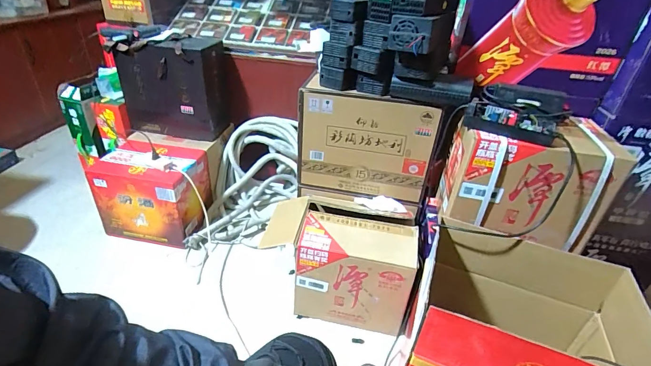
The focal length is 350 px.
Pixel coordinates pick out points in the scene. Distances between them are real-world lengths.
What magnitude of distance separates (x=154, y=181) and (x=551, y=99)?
1141mm

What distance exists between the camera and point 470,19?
2.797 feet

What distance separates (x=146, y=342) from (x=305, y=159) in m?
0.751

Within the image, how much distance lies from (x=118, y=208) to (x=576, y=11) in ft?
4.631

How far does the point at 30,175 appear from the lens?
1.543m

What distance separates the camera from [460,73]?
899 mm

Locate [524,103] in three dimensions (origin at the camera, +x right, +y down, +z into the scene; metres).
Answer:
(0.459, -0.185, 0.814)

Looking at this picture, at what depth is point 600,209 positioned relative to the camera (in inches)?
30.20

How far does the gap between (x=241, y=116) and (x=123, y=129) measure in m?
0.452

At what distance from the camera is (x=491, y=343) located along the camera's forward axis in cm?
59.9

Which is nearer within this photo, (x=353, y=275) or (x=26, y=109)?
(x=353, y=275)

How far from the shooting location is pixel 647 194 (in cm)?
92.4

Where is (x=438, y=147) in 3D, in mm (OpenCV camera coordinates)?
(305, -98, 953)

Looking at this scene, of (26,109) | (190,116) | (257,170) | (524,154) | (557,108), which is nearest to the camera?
(524,154)

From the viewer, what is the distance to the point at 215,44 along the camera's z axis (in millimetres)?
1297

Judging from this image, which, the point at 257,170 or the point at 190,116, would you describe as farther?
the point at 257,170

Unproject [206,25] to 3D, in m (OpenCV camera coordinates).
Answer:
(-0.468, -0.621, 1.327)

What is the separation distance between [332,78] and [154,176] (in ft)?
2.279

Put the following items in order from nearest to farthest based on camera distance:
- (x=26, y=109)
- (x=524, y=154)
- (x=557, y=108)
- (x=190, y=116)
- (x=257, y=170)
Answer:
(x=524, y=154) → (x=557, y=108) → (x=190, y=116) → (x=257, y=170) → (x=26, y=109)

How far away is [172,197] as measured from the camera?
1107 mm

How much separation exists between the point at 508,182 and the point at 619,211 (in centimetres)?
43.4

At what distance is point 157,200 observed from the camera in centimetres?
112.1

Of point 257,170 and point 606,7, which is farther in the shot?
point 257,170
